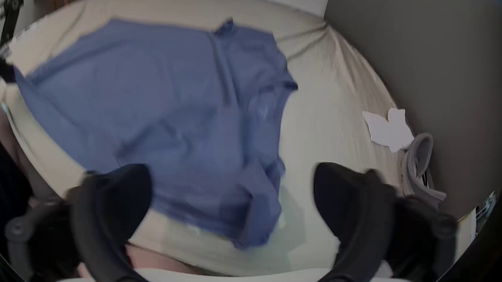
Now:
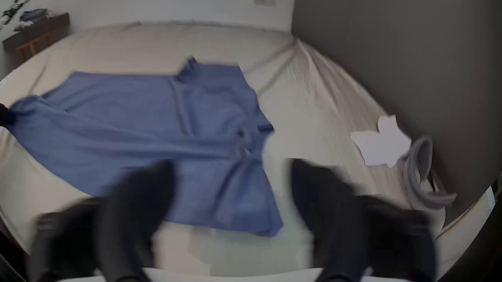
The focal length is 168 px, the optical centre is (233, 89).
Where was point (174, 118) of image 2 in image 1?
[213, 63]
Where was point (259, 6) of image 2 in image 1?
out of view
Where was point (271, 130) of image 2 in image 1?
[295, 88]
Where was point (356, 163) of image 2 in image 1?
[363, 135]
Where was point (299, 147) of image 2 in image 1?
[317, 107]
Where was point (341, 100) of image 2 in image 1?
[359, 83]
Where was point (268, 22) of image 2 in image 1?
[302, 3]
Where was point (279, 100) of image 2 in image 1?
[305, 68]
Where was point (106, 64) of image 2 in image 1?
[146, 15]
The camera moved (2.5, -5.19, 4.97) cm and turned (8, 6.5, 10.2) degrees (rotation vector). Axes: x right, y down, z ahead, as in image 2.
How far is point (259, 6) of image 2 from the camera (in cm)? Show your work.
Match in image 1: out of view, so can't triangulate
Depth: about 121.8 cm
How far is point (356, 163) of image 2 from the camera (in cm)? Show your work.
Match in image 1: (363, 135)
Lens distortion: too large to triangulate
Depth: about 24.7 cm
